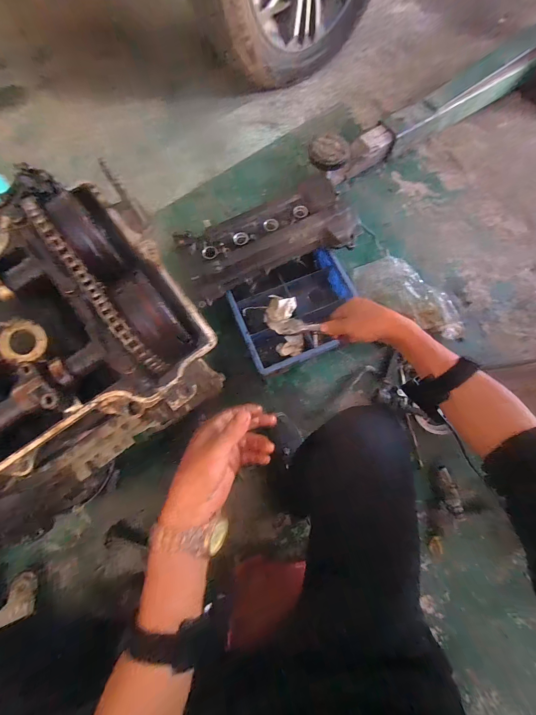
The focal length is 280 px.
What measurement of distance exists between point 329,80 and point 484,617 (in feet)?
5.38

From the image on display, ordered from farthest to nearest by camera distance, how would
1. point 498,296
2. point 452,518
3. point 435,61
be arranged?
point 435,61, point 498,296, point 452,518

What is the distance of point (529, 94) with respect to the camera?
1126 millimetres

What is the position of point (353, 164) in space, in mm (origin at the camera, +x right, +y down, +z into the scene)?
(278, -626, 916)

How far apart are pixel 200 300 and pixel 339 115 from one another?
0.81 meters

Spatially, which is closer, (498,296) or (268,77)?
(498,296)

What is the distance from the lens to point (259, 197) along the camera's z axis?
92.8cm

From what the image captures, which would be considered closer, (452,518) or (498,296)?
(452,518)

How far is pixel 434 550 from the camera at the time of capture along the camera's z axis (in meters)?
0.66

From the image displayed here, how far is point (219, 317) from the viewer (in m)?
0.74

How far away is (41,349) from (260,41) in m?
1.19

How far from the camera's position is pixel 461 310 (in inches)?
33.03

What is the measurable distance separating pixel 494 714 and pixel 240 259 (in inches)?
44.36

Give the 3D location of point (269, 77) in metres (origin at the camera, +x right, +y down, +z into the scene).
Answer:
(0.006, -0.970, 0.975)

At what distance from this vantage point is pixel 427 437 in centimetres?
70.7

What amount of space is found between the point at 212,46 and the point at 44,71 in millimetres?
727

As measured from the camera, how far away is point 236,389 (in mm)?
765

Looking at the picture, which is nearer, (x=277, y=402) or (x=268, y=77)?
(x=277, y=402)

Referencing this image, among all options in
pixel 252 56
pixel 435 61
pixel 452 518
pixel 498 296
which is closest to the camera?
pixel 452 518

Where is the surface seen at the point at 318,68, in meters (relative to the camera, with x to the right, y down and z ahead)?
(0.178, -1.019, 0.994)

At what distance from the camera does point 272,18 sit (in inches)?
34.11

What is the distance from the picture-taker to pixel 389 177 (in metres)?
0.95

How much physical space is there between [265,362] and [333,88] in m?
1.04
